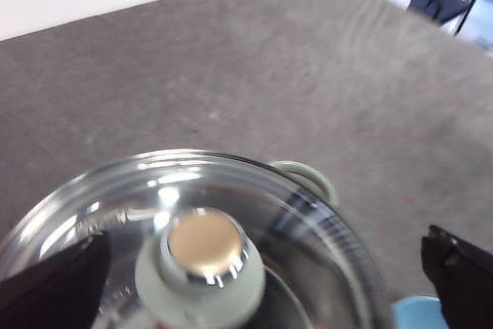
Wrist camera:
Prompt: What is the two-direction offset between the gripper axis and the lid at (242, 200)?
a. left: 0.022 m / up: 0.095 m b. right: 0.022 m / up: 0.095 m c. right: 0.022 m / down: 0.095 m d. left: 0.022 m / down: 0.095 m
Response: d.

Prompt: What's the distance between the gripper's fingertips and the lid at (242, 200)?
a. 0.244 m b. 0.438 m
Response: a.

